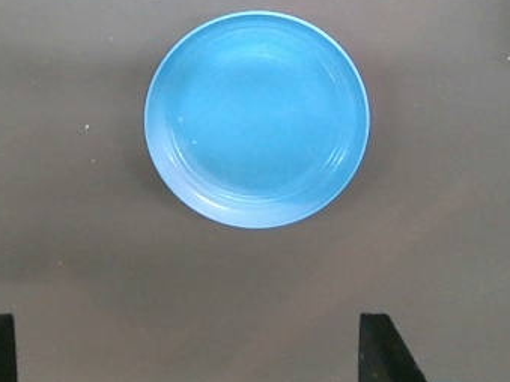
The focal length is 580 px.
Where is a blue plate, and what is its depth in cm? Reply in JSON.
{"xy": [256, 113], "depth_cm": 53.1}
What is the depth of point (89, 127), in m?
0.541
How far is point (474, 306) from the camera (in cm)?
58.0
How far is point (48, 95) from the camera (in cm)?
53.5
